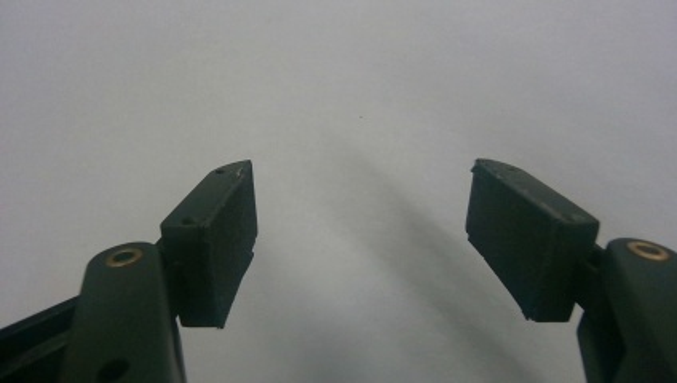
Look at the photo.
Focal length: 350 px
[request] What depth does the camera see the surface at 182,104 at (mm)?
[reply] 184 millimeters
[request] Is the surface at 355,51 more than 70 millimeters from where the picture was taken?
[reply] yes
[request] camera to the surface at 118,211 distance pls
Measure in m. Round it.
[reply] 0.17 meters
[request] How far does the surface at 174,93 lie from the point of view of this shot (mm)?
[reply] 188 millimeters
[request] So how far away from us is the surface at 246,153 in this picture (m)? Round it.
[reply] 0.17 meters
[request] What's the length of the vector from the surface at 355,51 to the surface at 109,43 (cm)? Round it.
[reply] 15 centimeters
